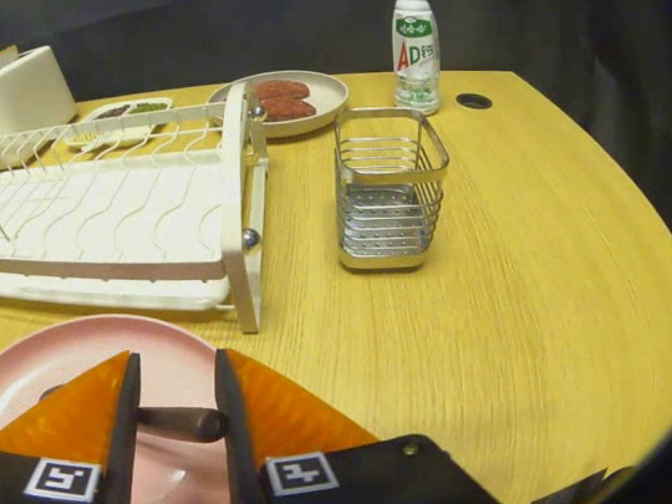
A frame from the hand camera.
Figure out whether the dish rack located at (87, 218) or the spot at pixel (72, 159) is nearer the camera.
The dish rack located at (87, 218) is closer to the camera.
What's the range from the camera to the spot at pixel (420, 403)?
Roughly 8.6 inches from the viewpoint.
How far away does the spot at pixel (115, 4) sit from the point where this was shot?
It's 20.3 inches away.
Check: the spot at pixel (132, 148) nearer than 9 inches to camera?
No.
